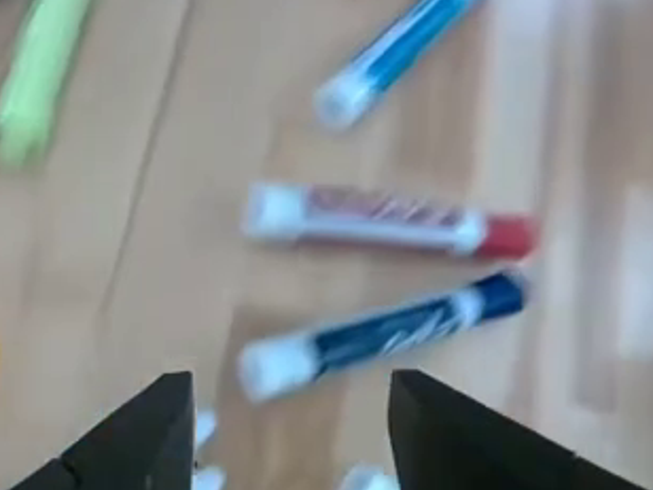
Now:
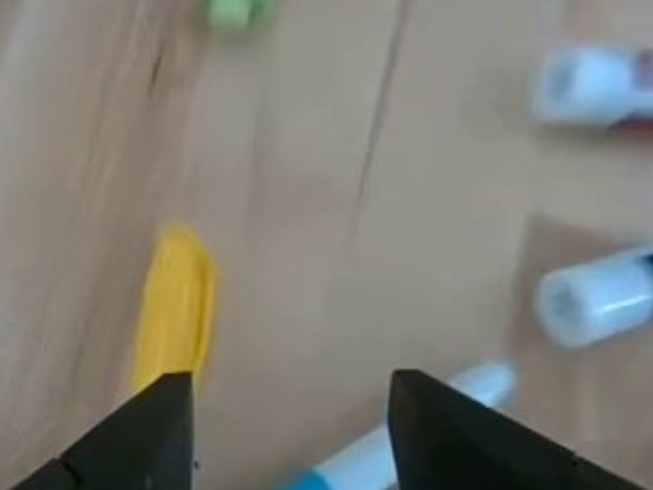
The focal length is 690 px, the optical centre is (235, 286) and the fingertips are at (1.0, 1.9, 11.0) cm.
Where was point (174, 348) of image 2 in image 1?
out of view
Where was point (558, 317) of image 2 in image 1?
[249, 380]
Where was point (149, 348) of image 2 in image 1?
out of view
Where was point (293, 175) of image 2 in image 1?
[59, 273]
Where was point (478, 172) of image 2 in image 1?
[200, 272]
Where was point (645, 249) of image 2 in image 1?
[313, 330]
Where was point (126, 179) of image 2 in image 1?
out of view
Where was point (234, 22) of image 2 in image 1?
[16, 157]
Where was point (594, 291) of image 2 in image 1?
[273, 362]
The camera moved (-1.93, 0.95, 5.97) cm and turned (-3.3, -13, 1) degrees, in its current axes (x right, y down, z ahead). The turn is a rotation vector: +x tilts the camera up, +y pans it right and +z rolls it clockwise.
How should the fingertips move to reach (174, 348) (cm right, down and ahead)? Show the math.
Same point in image 1: out of view, so can't triangulate
Depth by eye ≈ 14.4 cm
Right of the camera = (x - centre x) · depth / focal length = (174 - 235) · 14.4 / 690 = -1.3 cm
Down from the camera = (y - centre y) · depth / focal length = (348 - 286) · 14.4 / 690 = 1.3 cm
Offset = (right, down, depth) - fingertips = (-1.3, 1.3, 14.4) - (1.0, 1.9, 11.0) = (-2.3, -0.6, 3.4) cm
Between the fingers? no
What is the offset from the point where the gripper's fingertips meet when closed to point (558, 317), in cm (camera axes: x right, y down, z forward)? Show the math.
Same point in image 1: (249, 380)
Lens distortion: small
Without the rotation = (249, 380) rotated by (3.3, 13, -1) degrees = (410, 340)
Disparity in x = 410 - 558 = -148 px
Pixels from centre = 410 - 235 = 175 px
Depth = (focal length · move right - pixels from centre · move ahead) / disparity = (690 · (-1.93) - 175 · 5.97) / (-148) = (-1331.7 - 1044.75) / (-148) = -2376.45 / (-148) = 16.1 cm
Right of the camera = (x - centre x) · depth / focal length = (558 - 235) · 16.1 / 690 = 7.5 cm
Down from the camera = (y - centre y) · depth / focal length = (317 - 286) · 16.1 / 690 = 0.7 cm
Offset = (right, down, depth) - fingertips = (7.5, 0.7, 16.1) - (1.0, 1.9, 11.0) = (6.5, -1.2, 5.1) cm
Between the fingers? no
